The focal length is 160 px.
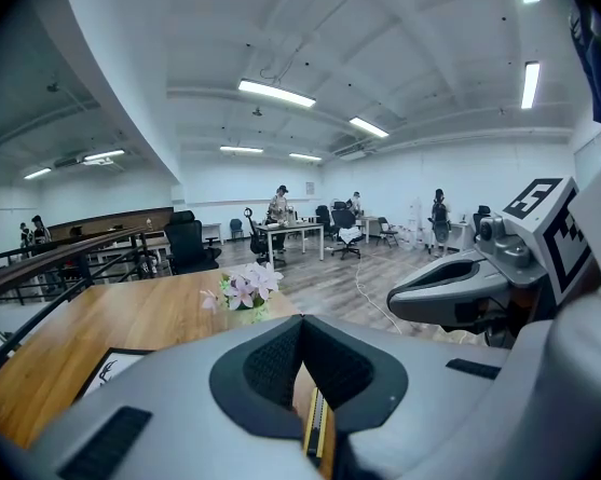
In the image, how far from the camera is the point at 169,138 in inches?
105.38

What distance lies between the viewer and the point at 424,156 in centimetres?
362.3

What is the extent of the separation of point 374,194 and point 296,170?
3192 mm

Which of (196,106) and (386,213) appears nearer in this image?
(196,106)

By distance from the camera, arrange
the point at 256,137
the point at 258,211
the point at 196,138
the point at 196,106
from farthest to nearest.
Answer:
the point at 258,211 > the point at 256,137 > the point at 196,138 > the point at 196,106

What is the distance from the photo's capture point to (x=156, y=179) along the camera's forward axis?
380.8cm

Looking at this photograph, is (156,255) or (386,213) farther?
(386,213)

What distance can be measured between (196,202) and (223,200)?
0.89m

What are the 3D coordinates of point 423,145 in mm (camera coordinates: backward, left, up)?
(-3590, -3466, 2676)

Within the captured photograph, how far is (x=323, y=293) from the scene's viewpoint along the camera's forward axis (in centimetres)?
205.2

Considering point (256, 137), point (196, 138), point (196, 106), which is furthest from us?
point (256, 137)

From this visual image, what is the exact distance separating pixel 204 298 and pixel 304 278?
207.0 centimetres

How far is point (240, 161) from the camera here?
5204 millimetres

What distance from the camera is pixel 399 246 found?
4.19 meters

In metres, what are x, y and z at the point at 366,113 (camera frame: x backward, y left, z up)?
(-3.322, -1.645, 3.150)

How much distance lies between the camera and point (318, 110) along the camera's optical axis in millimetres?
3241

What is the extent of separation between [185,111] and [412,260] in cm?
584.4

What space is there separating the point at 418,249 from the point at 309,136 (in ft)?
15.69

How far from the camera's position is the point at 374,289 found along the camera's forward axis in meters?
2.05

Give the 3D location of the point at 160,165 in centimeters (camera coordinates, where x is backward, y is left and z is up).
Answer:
(-249.4, 279.7, 149.4)

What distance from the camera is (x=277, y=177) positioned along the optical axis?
5949mm

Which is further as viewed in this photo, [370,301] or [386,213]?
[386,213]

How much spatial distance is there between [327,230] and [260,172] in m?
3.20
